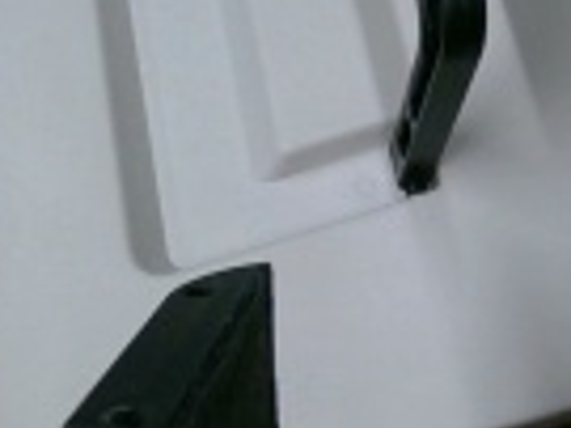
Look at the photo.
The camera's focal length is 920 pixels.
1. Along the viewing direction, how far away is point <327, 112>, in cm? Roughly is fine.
18cm
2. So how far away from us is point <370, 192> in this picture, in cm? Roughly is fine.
17cm
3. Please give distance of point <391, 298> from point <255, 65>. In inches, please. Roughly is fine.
2in
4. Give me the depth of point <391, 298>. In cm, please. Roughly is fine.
16cm
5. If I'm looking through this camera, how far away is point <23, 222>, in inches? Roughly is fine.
7in
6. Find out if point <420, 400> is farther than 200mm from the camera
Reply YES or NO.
NO
